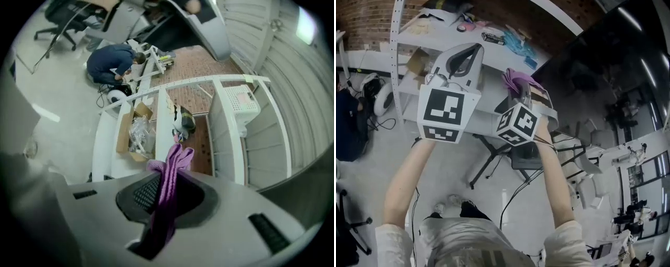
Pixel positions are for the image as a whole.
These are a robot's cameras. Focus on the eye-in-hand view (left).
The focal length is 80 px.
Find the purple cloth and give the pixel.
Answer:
[175, 161]

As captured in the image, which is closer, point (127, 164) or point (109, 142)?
point (127, 164)

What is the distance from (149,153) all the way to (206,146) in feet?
2.385

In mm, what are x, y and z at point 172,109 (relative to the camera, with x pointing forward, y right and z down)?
(691, 22, -190)

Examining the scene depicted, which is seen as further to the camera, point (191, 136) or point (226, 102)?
point (191, 136)

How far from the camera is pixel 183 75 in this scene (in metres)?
1.469

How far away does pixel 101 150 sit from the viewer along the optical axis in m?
0.729

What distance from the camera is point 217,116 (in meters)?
0.637

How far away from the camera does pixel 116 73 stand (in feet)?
2.492

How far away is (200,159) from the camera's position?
0.936 metres

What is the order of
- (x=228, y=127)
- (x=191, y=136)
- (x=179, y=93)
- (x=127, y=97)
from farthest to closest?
(x=179, y=93), (x=191, y=136), (x=127, y=97), (x=228, y=127)

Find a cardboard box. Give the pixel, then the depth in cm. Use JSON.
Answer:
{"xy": [131, 130], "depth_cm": 54.1}

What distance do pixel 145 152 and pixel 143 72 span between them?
94.16 inches

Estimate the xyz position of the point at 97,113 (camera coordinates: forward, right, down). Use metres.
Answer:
(0.849, -0.995, -0.242)

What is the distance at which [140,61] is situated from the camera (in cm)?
78.3

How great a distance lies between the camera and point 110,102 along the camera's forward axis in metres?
1.014

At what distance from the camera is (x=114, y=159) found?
1.832 feet

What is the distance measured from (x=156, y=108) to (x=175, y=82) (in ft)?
2.874

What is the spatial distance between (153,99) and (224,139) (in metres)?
1.412
